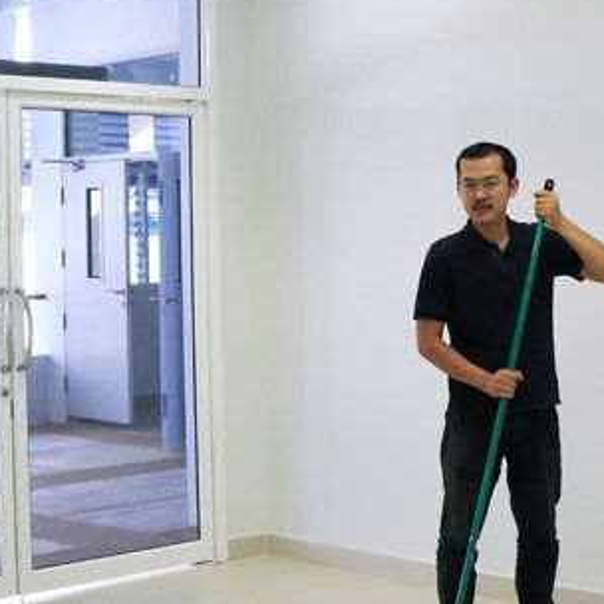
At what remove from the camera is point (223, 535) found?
6509 millimetres

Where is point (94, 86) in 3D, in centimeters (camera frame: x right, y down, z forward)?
(-81, -84, 609)

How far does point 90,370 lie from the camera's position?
6.19 metres

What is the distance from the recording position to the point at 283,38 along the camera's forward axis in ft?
21.4

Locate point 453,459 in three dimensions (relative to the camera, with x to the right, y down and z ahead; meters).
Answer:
(0.46, 0.47, 4.67)

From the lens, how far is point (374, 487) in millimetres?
6207

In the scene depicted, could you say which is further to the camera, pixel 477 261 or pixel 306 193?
pixel 306 193

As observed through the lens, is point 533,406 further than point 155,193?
No

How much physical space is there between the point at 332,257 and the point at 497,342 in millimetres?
1838

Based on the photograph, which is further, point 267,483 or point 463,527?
point 267,483

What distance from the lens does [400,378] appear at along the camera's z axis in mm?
6089

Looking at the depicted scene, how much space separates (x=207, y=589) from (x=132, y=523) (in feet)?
1.70

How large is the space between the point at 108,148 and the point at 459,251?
2.05m

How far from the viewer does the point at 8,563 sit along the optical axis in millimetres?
5868

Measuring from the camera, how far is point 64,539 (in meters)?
6.15

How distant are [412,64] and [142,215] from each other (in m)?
1.25

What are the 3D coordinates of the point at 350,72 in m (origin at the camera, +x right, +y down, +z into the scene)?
(0.20, -0.92, 6.24)

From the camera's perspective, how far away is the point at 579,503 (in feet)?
18.0

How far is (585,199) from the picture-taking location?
5.41m

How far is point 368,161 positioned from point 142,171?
0.92m

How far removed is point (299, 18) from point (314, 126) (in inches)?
18.1
